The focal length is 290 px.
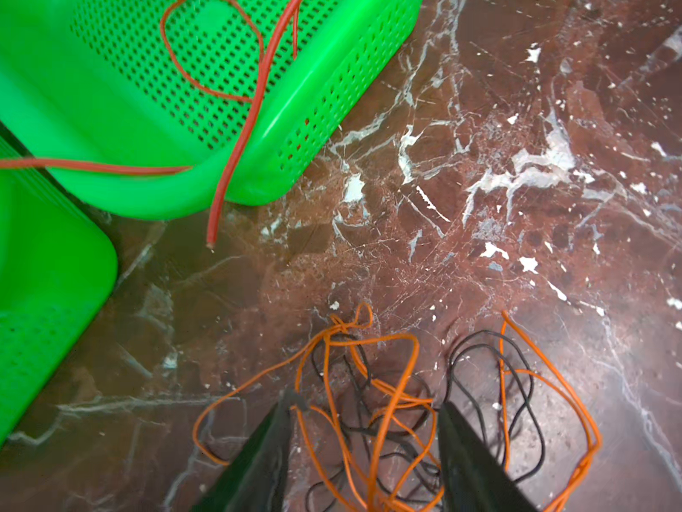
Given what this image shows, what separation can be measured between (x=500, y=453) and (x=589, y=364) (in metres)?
0.07

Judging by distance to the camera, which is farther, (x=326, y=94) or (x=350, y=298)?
(x=350, y=298)

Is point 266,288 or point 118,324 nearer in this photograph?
point 266,288

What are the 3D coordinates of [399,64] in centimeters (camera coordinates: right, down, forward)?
(4.5, -13.6, 21.5)

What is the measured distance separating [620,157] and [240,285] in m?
0.27

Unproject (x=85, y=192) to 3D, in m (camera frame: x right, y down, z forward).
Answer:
(-0.103, -0.024, 0.126)

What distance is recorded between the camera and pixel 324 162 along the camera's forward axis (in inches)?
8.46

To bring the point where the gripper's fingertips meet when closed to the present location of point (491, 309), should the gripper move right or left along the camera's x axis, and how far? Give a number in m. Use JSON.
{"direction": "right", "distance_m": 0.088}

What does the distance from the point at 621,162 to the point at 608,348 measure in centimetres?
11.1

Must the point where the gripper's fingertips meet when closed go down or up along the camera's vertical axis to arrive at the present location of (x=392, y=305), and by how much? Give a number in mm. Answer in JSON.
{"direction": "up", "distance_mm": 20}

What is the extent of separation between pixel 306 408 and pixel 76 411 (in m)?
0.17

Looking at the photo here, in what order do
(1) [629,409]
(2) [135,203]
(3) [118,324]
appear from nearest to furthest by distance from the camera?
1. (2) [135,203]
2. (1) [629,409]
3. (3) [118,324]

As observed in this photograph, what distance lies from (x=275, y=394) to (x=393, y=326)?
0.09 m

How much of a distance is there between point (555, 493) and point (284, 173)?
231mm

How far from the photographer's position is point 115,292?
9.19 inches

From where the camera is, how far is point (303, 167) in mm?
199

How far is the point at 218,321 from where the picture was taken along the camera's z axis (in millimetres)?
212

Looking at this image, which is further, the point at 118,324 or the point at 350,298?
the point at 118,324

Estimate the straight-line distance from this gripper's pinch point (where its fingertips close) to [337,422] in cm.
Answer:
10.1

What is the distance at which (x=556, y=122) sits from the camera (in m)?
0.18

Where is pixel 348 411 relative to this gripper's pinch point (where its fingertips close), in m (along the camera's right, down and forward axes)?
(-0.002, 0.041, 0.088)

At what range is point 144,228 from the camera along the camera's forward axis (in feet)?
0.78

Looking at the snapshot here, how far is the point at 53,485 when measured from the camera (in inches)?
8.57

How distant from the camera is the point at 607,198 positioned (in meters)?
0.17

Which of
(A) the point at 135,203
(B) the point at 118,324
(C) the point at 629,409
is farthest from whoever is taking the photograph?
(B) the point at 118,324

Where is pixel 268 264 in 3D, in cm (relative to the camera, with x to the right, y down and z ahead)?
(-5.1, 0.6, 21.1)

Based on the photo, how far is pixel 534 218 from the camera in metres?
0.18
